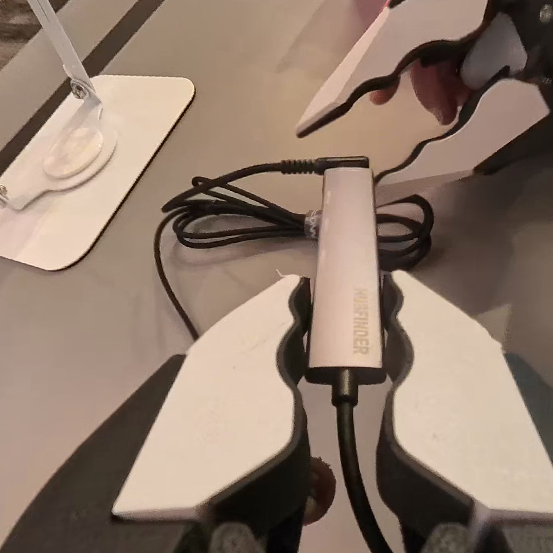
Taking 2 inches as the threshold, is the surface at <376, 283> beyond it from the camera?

yes

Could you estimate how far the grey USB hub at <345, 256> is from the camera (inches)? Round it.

5 inches

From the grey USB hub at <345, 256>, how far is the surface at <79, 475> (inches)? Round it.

4 inches

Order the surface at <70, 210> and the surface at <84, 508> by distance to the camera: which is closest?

the surface at <84, 508>

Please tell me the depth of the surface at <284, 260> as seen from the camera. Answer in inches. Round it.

11 inches

